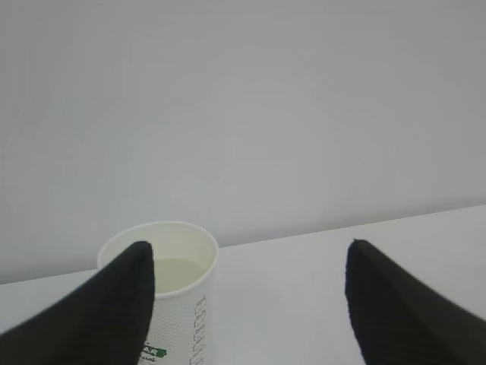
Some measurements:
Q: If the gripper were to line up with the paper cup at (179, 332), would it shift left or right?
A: left
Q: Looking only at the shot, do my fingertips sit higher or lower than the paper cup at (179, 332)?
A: higher
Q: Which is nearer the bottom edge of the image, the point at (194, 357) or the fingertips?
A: the point at (194, 357)
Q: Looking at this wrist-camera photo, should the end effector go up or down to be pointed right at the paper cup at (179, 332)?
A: down
